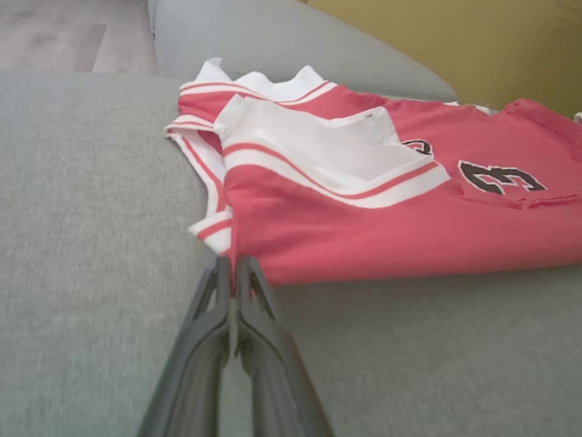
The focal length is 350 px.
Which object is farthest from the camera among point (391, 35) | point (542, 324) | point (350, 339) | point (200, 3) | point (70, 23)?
point (70, 23)

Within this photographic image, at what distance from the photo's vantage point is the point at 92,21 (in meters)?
1.900

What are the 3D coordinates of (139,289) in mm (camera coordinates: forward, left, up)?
(131, 60, -28)

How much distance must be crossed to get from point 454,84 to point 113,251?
88.9cm

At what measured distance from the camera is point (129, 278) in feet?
0.439

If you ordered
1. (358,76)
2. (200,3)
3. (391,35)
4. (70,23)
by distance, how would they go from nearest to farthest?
(358,76) < (200,3) < (391,35) < (70,23)

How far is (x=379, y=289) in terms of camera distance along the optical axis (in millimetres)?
170

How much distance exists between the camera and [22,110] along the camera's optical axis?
0.219m

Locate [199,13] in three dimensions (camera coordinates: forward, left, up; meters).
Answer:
(0.819, 0.215, 0.485)

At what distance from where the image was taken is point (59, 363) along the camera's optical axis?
0.101m

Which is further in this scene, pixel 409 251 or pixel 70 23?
pixel 70 23

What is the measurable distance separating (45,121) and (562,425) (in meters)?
0.315

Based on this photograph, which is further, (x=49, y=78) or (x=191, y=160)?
(x=49, y=78)

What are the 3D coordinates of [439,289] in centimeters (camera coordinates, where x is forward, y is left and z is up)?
(18.3, -7.2, -3.5)

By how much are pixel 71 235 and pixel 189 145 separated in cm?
10.0

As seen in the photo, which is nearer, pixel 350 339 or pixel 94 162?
pixel 350 339

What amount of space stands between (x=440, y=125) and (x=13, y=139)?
343 millimetres

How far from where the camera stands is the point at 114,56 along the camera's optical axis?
1.502 metres

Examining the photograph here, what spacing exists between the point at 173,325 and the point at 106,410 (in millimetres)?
36

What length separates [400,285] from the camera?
0.580 ft

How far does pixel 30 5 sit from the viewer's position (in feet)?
6.330

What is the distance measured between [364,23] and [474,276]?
1172 mm

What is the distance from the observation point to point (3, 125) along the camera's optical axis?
0.198 m
